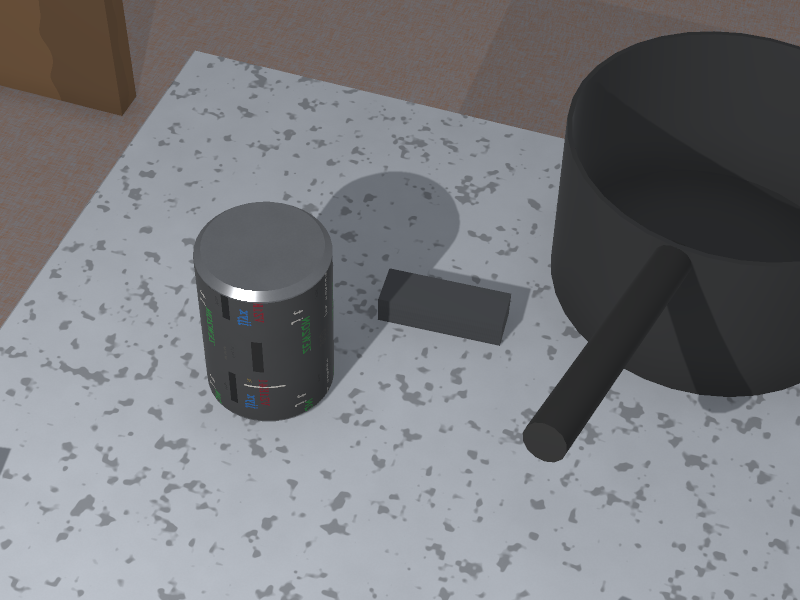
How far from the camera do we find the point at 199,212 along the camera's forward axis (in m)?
0.91

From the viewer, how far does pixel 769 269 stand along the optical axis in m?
0.74

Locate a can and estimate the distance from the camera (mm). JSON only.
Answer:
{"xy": [266, 309], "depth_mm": 727}

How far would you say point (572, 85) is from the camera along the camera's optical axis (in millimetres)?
2434

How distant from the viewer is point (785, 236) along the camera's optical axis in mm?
908

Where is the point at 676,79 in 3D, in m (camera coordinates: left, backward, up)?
(-0.175, -0.890, 0.140)

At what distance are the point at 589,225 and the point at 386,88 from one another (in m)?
1.66

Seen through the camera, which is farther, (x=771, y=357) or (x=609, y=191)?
(x=609, y=191)

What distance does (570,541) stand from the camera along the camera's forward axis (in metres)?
0.76

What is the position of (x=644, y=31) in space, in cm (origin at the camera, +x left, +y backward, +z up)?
(-44.2, -254.1, 48.6)

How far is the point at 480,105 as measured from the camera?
239.2 centimetres

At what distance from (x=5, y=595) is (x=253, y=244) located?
0.22 m

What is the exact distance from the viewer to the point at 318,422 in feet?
2.64

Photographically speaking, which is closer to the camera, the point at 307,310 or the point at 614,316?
the point at 614,316

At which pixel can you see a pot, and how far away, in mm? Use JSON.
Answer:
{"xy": [697, 185], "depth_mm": 938}

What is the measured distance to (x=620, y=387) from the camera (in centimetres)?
82.7

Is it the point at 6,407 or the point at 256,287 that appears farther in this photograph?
the point at 6,407

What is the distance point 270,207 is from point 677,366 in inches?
9.91

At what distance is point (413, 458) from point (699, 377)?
17.3 cm
